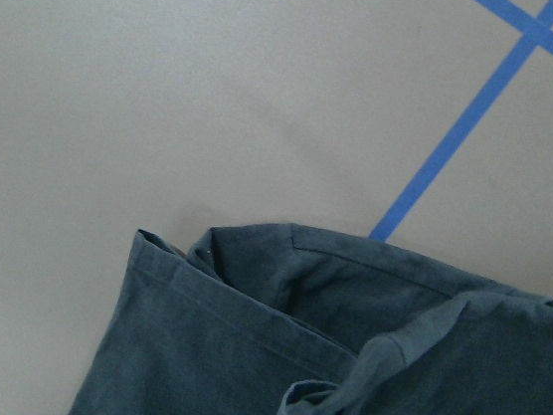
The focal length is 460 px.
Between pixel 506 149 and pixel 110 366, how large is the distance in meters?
0.27

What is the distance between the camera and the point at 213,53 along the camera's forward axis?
271 mm

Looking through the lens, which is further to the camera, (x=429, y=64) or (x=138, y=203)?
(x=138, y=203)

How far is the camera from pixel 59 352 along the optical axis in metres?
0.30

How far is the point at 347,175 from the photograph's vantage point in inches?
10.57

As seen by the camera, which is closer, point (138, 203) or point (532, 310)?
point (532, 310)

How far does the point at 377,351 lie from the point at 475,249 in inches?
3.70

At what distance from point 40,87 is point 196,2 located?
0.11 meters

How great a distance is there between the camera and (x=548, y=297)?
0.819 feet

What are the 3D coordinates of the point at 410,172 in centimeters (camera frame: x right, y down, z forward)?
(7.6, -2.0, 26.5)

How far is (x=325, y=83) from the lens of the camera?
10.45 inches

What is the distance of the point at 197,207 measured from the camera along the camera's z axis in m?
0.28

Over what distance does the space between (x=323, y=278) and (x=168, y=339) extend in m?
0.10

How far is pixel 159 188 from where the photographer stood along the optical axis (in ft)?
0.92

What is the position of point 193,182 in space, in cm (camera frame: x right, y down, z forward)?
(-5.1, -1.5, 27.8)

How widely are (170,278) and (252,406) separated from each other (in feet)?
0.30

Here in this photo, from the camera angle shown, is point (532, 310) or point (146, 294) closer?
point (532, 310)

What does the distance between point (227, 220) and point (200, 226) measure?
1.7 centimetres

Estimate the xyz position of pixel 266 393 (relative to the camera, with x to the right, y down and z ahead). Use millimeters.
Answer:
(-6, 113, 282)

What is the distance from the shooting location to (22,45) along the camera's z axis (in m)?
0.28

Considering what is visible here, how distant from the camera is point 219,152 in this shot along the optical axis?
10.82 inches
